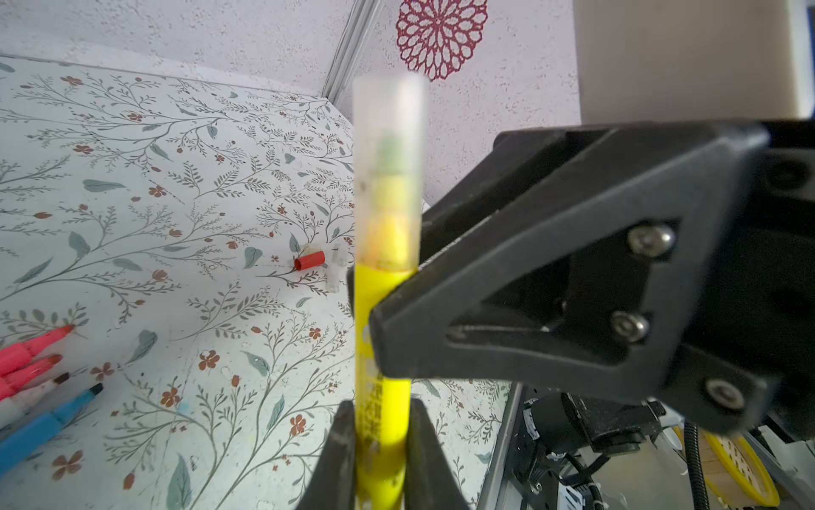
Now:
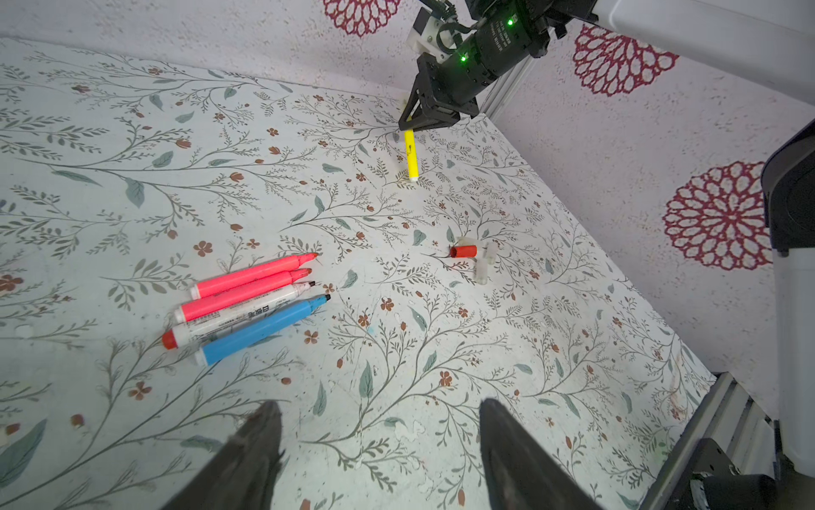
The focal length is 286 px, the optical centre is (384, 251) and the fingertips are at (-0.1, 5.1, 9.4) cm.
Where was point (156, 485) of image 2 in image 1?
out of view
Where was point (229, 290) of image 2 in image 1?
out of view
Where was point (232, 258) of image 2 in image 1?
out of view
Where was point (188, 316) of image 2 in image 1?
out of view
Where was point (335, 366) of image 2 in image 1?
[121, 490]
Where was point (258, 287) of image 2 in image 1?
out of view
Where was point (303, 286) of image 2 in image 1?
[40, 390]
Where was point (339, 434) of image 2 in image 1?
out of view
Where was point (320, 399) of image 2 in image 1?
out of view
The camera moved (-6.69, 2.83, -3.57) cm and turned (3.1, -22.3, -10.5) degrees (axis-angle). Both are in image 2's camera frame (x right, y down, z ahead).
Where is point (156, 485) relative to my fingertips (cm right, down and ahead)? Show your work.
Match in image 1: out of view, so can't triangulate
Depth ≈ 18.5 cm
Right of the camera ≈ -14.7 cm
Down from the camera ≈ 14.2 cm
Offset = (right, down, depth) - fingertips = (-14.7, 14.2, 18.5) - (-0.1, 5.1, 9.4) = (-14.6, 9.1, 9.1) cm
If I closed now, would that point be between the fingertips? no
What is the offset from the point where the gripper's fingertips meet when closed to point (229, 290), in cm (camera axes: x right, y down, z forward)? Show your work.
Match in image 1: out of view, so can't triangulate
Depth ≈ 25.9 cm
Right of the camera ≈ -13.9 cm
Down from the camera ≈ 3.3 cm
Offset = (right, down, depth) - fingertips = (-13.9, 3.3, 25.9) - (-0.1, 5.1, 9.4) = (-13.8, -1.8, 16.5) cm
If I closed now, would that point be between the fingertips? no
